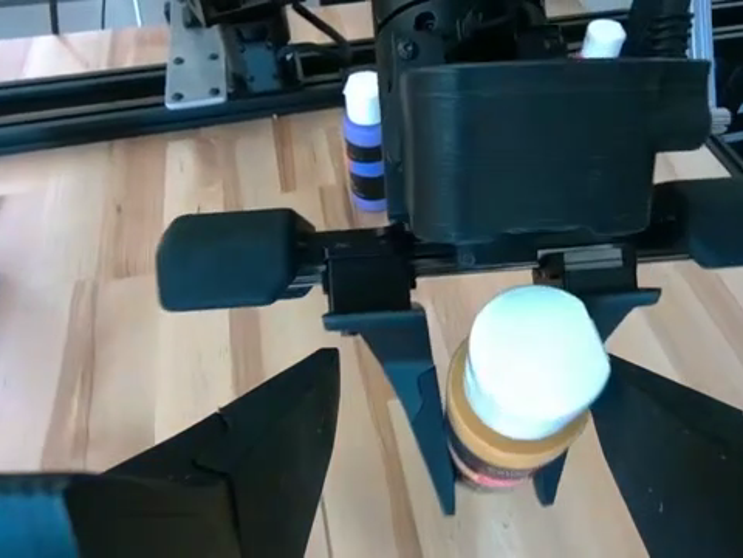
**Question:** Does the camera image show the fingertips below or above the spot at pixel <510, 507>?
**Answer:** above

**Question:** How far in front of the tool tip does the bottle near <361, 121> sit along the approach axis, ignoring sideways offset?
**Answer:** 0.237 metres

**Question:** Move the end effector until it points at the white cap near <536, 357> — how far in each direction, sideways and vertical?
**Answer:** 0.012 metres to the right, 0.010 metres up

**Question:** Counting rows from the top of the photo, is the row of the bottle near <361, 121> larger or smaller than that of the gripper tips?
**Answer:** smaller

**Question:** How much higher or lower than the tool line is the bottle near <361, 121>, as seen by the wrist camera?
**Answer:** 0.043 metres up

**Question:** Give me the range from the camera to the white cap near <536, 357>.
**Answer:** 0.094 metres

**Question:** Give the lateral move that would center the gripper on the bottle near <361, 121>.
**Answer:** 0.048 metres to the left

